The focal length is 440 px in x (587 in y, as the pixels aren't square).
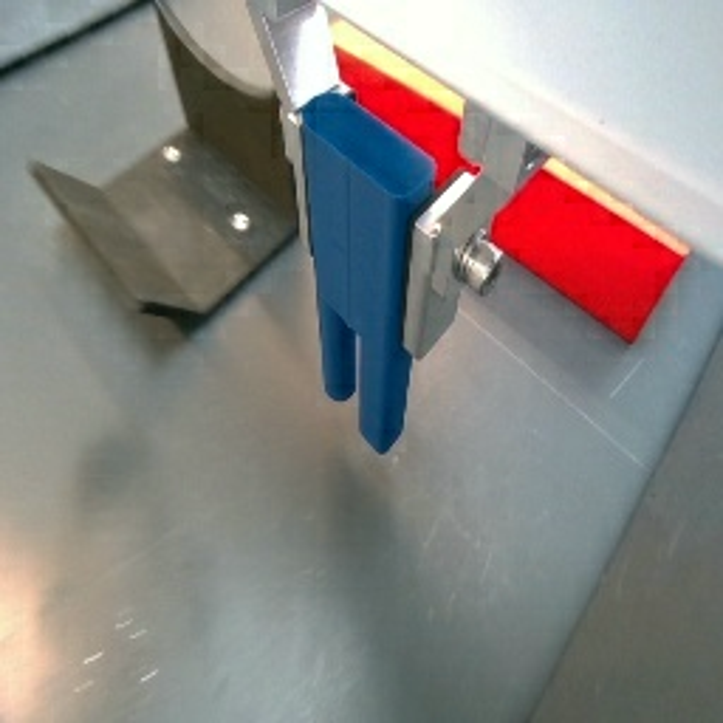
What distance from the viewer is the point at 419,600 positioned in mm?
180

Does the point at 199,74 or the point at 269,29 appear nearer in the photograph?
the point at 269,29

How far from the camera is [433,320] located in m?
0.13

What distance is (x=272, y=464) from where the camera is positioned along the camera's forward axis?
0.681ft

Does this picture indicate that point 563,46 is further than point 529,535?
No

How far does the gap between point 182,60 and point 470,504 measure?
25.9cm

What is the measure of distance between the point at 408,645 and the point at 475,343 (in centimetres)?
11.9

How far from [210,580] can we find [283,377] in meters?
0.08

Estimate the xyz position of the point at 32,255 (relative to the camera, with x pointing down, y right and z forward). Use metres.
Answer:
(-0.050, -0.200, 0.272)

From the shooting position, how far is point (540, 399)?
0.718ft

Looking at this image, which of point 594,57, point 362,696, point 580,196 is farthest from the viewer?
point 580,196

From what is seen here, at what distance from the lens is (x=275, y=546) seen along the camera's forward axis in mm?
191

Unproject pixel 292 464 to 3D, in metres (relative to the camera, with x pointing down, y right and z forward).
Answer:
(0.036, -0.028, 0.207)

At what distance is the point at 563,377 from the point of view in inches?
8.83

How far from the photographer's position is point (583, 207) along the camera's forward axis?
0.21 meters

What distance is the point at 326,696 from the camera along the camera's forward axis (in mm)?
166

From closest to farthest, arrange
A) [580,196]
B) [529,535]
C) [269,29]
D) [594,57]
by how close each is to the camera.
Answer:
[594,57] → [269,29] → [529,535] → [580,196]

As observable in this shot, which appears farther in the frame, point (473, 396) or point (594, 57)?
point (473, 396)

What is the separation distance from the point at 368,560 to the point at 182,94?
258 millimetres

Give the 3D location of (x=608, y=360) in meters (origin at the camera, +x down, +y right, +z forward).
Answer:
(-0.001, 0.133, 0.228)

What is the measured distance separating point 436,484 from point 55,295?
232 millimetres

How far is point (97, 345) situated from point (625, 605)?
0.867 ft

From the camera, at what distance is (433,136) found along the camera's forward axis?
0.26 m
